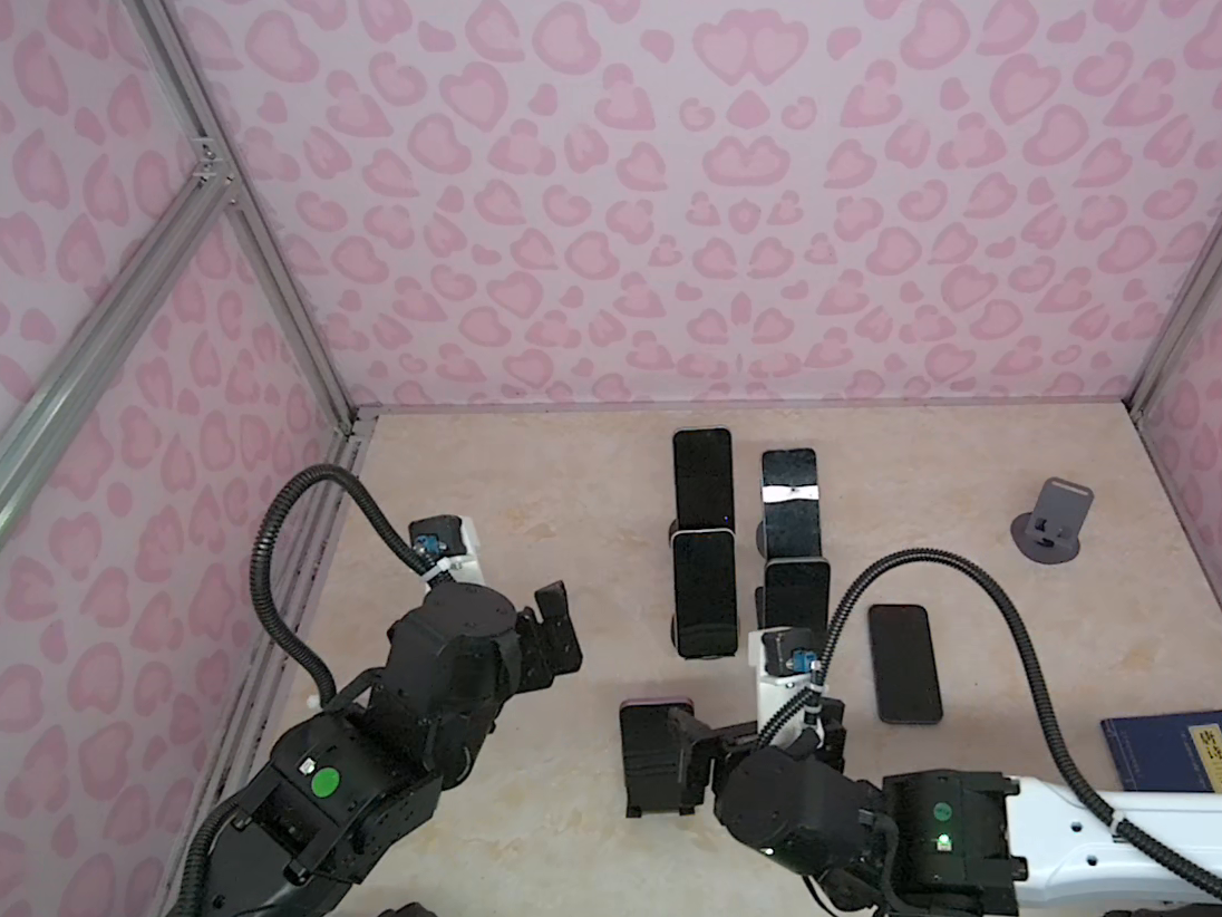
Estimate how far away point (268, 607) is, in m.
0.45
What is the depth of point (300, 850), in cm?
43.7
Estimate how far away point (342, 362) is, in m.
1.19
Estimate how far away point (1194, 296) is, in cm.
110.5
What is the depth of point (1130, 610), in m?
1.02
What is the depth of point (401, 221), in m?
1.03
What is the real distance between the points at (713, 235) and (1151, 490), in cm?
69.1
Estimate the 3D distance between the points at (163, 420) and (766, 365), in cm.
75.0
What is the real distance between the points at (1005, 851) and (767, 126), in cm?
78.0
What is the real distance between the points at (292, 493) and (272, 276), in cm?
71.3
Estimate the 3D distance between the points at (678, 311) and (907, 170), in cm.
34.2
